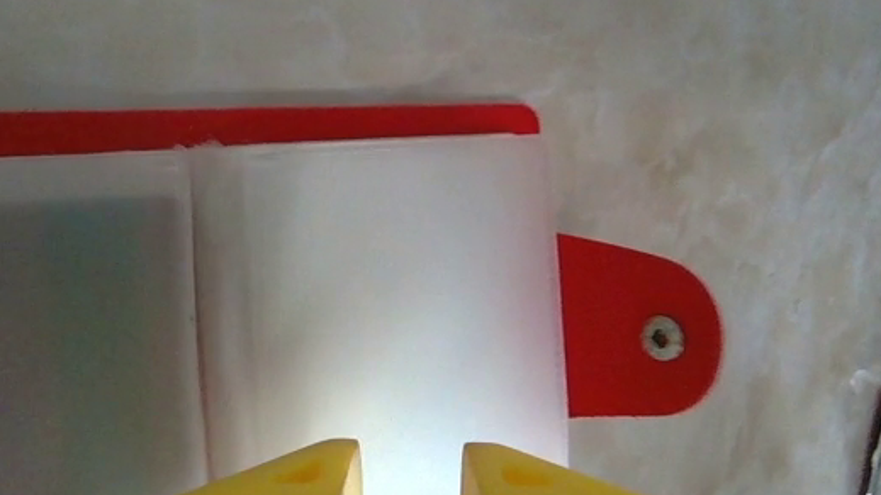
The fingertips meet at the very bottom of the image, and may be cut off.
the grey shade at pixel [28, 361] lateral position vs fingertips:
Left: 5.0 cm
